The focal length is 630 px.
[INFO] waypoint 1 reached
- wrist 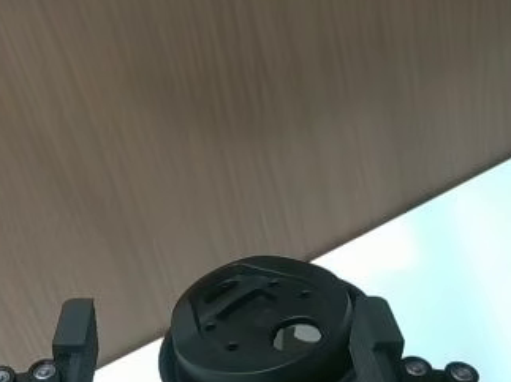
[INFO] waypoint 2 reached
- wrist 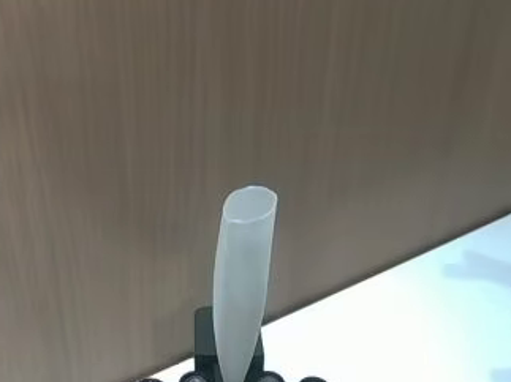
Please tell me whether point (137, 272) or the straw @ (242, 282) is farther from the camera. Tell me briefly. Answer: That would be point (137, 272).
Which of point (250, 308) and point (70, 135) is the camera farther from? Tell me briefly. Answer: Point (70, 135) lies farther out.
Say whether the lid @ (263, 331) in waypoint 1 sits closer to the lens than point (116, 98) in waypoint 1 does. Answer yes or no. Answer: yes
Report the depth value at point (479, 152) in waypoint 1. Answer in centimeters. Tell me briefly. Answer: Maybe 53.0 centimetres.
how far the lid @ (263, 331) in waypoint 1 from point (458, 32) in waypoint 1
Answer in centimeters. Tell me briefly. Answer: It's about 33.3 centimetres.
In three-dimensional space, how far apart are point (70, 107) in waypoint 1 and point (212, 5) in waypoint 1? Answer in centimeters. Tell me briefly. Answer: It's about 10.7 centimetres.
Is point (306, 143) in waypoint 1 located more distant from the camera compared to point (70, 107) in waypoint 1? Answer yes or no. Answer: yes
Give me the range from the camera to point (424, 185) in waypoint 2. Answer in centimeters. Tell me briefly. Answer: Depth: 63.0 centimetres.
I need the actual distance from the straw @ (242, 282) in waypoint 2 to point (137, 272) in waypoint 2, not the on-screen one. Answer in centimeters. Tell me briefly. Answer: Estimated: 30.7 centimetres.
